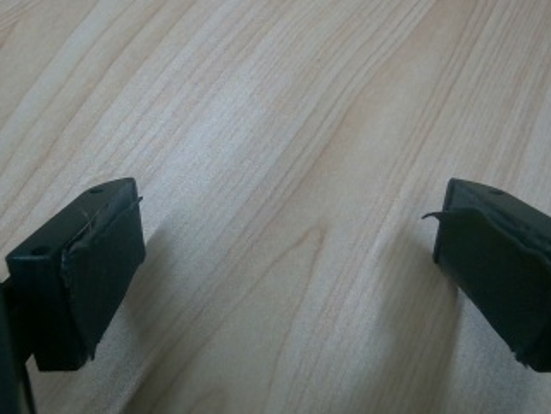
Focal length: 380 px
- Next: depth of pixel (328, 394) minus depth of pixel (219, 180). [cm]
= -2.2
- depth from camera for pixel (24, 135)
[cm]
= 11.5
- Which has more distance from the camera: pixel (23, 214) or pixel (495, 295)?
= pixel (23, 214)
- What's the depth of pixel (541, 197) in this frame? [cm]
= 11.4
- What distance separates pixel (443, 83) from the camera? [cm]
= 13.0
